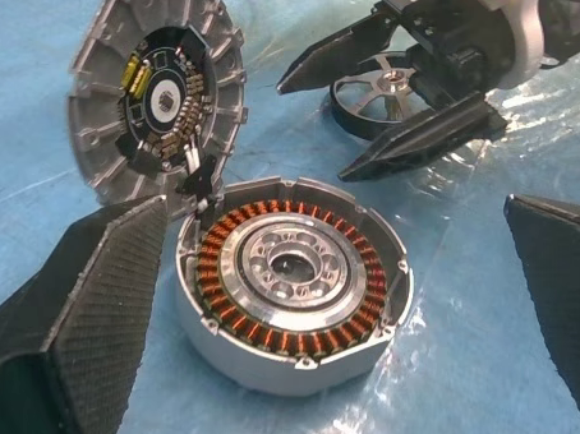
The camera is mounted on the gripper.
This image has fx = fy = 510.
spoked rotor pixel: [383, 82]
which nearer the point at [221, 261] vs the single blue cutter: not visible
